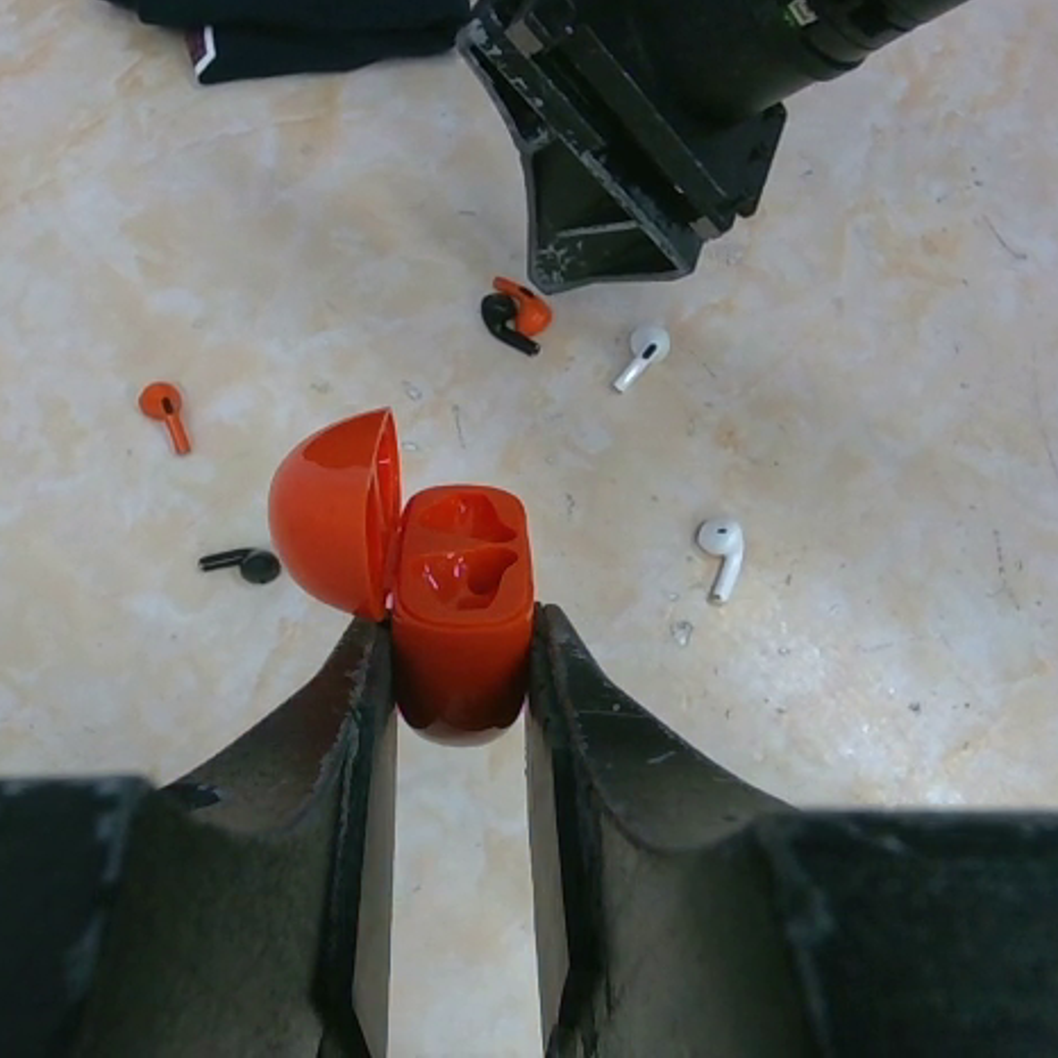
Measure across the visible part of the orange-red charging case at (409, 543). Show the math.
Real size ≈ 5.1 cm
Edge pixels: (321, 432), (526, 690)
Apparent size = √((526 - 321)² + (690 - 432)²) = 330 px
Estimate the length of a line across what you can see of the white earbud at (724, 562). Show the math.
Real size ≈ 2.8 cm
Edge pixels: (715, 521), (731, 592)
Apparent size = √((731 - 715)² + (592 - 521)²) = 73 px
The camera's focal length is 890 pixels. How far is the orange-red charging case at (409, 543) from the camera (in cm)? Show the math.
Distance from the camera = focal length × real size / apparent size = 890 × 5.1 / 330 = 13.8 cm
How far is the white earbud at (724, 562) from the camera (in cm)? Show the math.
Distance from the camera = focal length × real size / apparent size = 890 × 2.8 / 73 = 34.1 cm
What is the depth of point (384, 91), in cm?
42.0
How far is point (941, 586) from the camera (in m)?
0.343
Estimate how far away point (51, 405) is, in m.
0.371
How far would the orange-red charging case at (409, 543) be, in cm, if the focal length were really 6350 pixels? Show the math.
Distance from the camera = focal length × real size / apparent size = 6350 × 5.1 / 330 = 98.1 cm
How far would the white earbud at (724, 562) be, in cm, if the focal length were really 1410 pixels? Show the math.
Distance from the camera = focal length × real size / apparent size = 1410 × 2.8 / 73 = 54.1 cm
